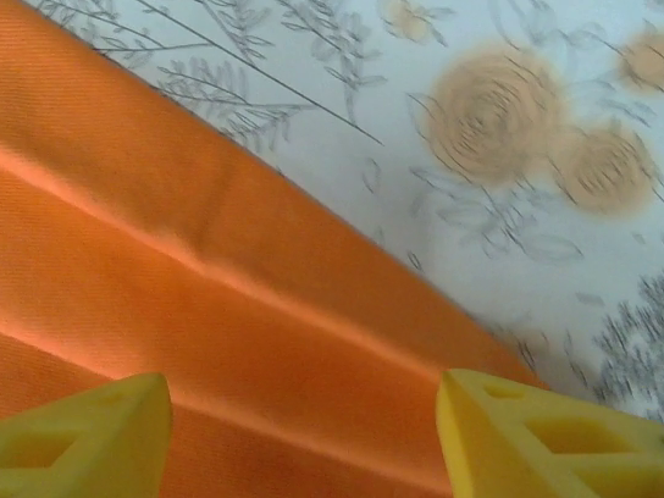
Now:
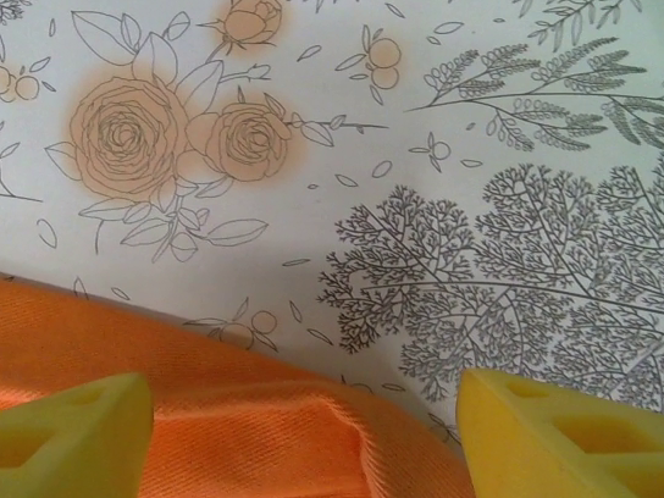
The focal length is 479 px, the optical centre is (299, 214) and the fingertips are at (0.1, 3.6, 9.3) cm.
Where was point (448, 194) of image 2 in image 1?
out of view
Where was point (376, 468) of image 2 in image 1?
out of view
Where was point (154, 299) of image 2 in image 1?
[443, 278]
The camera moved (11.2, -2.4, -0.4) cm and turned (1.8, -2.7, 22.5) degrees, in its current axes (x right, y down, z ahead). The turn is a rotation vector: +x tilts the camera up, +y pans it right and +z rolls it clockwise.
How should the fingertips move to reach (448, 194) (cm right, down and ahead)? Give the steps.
In image 1: out of view, so can't triangulate
Estimated depth ≈ 15.7 cm
Right of the camera = (x − centre x) × depth ÷ focal length = (448 − 299) × 15.7 ÷ 479 = 4.9 cm
Down from the camera = (y − centre y) × depth ÷ focal length = (194 − 214) × 15.7 ÷ 479 = -0.7 cm
Offset = (right, down, depth) − fingertips = (4.9, -0.7, 15.7) − (0.1, 3.6, 9.3) = (4.8, -4.3, 6.4) cm
If I closed now, would that point be between the fingertips? no
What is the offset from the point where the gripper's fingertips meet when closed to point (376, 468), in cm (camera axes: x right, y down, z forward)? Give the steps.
In image 1: out of view, so can't triangulate
Estimated depth ≈ 12.6 cm
Right of the camera = (x − centre x) × depth ÷ focal length = (376 − 299) × 12.6 ÷ 479 = 2.0 cm
Down from the camera = (y − centre y) × depth ÷ focal length = (468 − 214) × 12.6 ÷ 479 = 6.7 cm
Offset = (right, down, depth) − fingertips = (2.0, 6.7, 12.6) − (0.1, 3.6, 9.3) = (1.9, 3.1, 3.3) cm
If I closed now, would that point be between the fingertips? no
